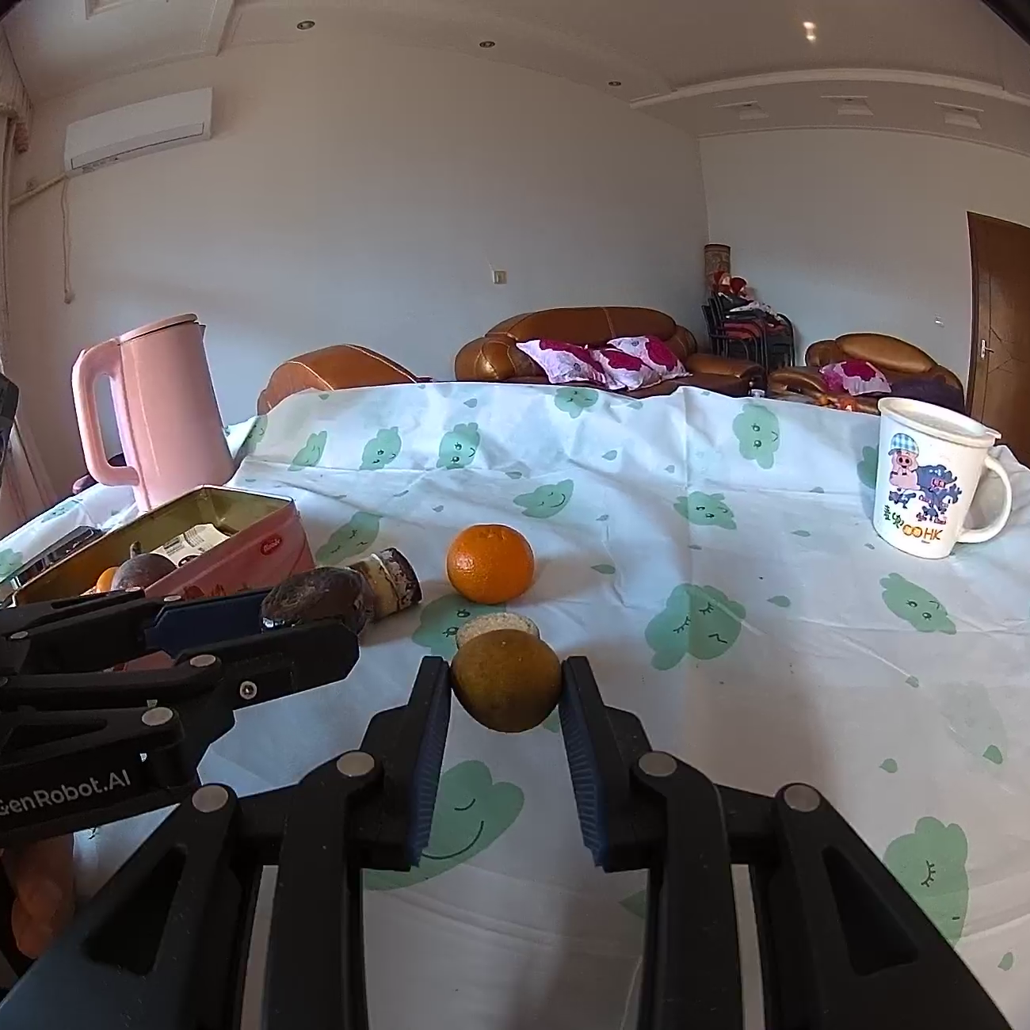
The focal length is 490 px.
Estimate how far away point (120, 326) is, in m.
1.64
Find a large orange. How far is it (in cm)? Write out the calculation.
Location: (487, 559)
Edges: (447, 564), (534, 564)
Span in the image = 534 − 447 = 87 px
True span ≈ 4.6 cm
Distance from the camera = focal length × true span ÷ span in the image = 490 × 4.6 ÷ 87 = 25.9 cm
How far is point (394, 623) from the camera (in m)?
0.25
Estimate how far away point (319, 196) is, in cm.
197.9
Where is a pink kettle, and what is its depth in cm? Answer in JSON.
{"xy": [158, 366], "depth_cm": 41.3}
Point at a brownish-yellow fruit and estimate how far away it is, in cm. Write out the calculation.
Location: (505, 673)
Edges: (454, 685), (560, 676)
Span in the image = √((560 − 454)² + (685 − 676)²) = 106 px
True span ≈ 2.5 cm
Distance from the camera = focal length × true span ÷ span in the image = 490 × 2.5 ÷ 106 = 11.6 cm
